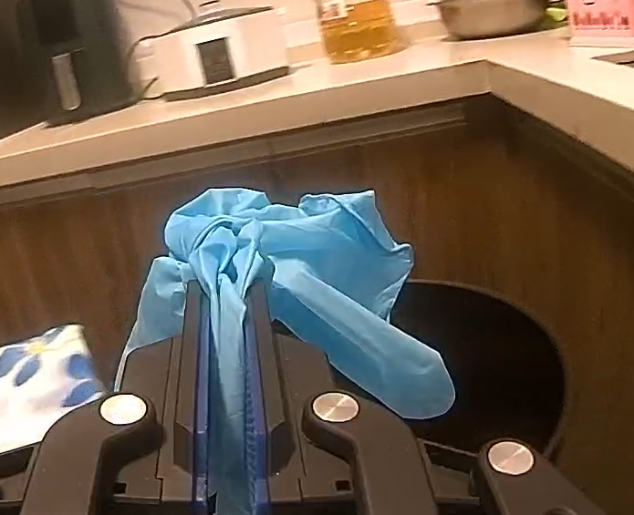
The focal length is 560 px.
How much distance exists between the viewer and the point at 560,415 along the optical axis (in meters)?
0.241

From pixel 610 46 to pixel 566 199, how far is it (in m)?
0.245

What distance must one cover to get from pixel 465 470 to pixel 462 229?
0.799 meters

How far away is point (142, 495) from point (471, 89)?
762mm

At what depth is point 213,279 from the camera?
5.12 inches

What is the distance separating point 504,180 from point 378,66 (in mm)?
271

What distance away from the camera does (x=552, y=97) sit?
1.652 ft

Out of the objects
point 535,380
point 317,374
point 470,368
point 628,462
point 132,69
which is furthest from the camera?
point 132,69

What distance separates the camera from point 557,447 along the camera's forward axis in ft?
0.719

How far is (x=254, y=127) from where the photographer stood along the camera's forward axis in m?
0.780

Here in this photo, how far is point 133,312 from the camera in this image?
924mm

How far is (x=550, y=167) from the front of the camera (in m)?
0.634

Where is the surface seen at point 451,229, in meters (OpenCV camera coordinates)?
(0.207, -0.039, 0.854)

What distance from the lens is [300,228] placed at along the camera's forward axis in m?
0.151

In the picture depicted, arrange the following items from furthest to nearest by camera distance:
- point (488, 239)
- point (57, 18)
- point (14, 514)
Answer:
1. point (57, 18)
2. point (488, 239)
3. point (14, 514)

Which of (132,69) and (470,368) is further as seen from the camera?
(132,69)

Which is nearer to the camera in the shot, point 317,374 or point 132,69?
point 317,374

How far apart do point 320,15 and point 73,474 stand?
110.4 centimetres

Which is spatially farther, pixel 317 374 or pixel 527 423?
pixel 527 423

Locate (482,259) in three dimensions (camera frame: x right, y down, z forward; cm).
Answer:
(26.3, 0.9, 87.5)

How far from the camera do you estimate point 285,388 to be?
0.096 meters

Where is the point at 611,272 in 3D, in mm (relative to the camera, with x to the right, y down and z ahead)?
(287, 25, 497)

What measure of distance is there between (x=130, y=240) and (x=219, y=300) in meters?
0.796
